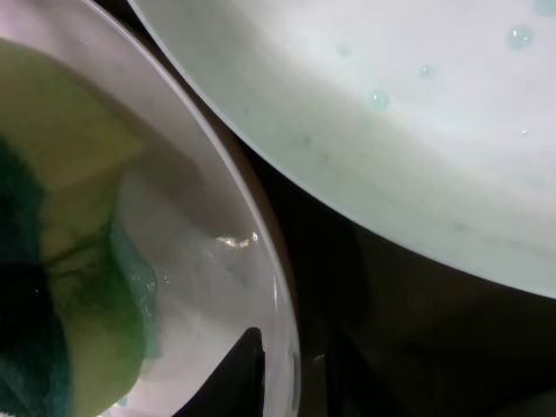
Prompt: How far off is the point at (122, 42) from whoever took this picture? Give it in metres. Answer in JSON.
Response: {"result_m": 0.093}

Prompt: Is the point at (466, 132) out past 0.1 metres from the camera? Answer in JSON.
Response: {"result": false}

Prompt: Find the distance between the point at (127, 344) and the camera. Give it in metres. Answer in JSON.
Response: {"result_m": 0.125}

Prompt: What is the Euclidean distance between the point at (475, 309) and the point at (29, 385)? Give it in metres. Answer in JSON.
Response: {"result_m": 0.124}

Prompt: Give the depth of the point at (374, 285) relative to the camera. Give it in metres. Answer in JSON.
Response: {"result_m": 0.093}

